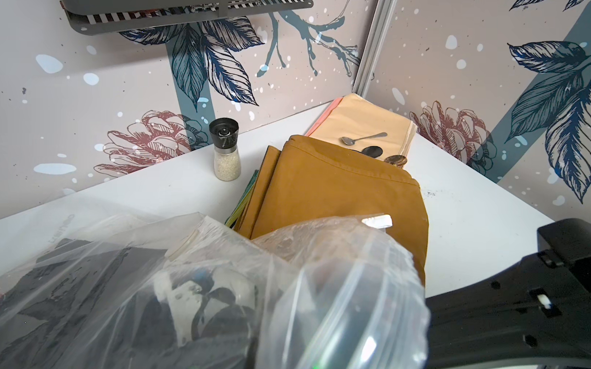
Please determine how far apart pixel (469, 235) and pixel (526, 127) are. Use centimetres. Round it. Leave out the unit. 32
Straight-line distance, pixel (80, 58) to pixel (388, 193) in centimetres? Round it. Leave out the unit. 61
what depth is pixel (58, 97) at
Use centimetres. Round it. Leave out the unit. 42
Which one is farther, camera-wise: pixel (178, 132) or pixel (80, 58)? pixel (178, 132)
What distance separates pixel (178, 132) from pixel (58, 97) in centimetres? Round it. Leave out the unit. 24
